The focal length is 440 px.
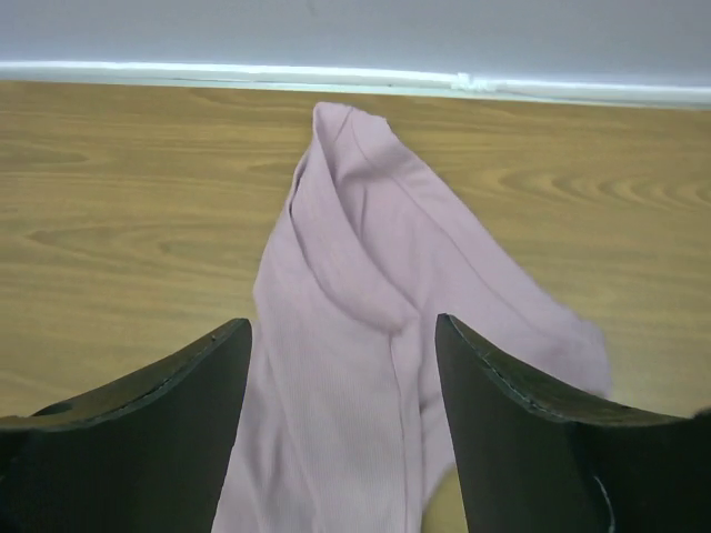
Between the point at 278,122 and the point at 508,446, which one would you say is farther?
the point at 278,122

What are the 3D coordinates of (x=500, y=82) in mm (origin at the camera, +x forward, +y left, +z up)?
(326, -107, 140)

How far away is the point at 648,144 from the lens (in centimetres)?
29.8

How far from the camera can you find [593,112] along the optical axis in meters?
0.31

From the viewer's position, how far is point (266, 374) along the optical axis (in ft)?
0.99

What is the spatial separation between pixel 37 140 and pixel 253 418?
0.31 metres

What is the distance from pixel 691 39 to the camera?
0.27m

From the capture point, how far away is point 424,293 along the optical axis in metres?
0.30

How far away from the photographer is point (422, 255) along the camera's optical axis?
0.993ft

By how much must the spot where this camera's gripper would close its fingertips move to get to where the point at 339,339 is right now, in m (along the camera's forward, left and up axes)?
(0.151, 0.007, -0.028)

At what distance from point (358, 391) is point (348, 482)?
5.7cm

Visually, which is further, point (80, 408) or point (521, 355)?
point (521, 355)

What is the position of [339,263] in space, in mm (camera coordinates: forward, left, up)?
(309, 13, 4)

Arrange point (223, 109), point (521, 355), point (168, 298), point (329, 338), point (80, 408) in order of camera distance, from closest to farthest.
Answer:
point (80, 408) → point (521, 355) → point (329, 338) → point (168, 298) → point (223, 109)

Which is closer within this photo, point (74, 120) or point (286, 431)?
point (286, 431)

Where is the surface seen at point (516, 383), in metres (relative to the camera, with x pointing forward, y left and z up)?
(0.086, -0.031, -0.022)

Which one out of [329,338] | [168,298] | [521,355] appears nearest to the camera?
[521,355]

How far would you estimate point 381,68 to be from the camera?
0.34 metres

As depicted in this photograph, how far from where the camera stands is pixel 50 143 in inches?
14.85

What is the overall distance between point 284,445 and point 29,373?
0.21 meters

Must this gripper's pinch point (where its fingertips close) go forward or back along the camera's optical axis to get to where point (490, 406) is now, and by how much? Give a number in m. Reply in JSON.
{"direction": "back", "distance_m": 0.061}

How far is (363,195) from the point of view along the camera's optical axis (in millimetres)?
316

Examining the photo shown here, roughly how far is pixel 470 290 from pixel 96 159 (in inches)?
12.69

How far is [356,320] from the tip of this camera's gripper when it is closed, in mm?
153

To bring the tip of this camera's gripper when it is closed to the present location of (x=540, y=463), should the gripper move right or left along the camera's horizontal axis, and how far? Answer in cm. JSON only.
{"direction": "right", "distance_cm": 3.2}

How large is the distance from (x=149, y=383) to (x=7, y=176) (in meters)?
0.40

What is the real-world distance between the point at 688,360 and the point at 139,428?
30.7 cm
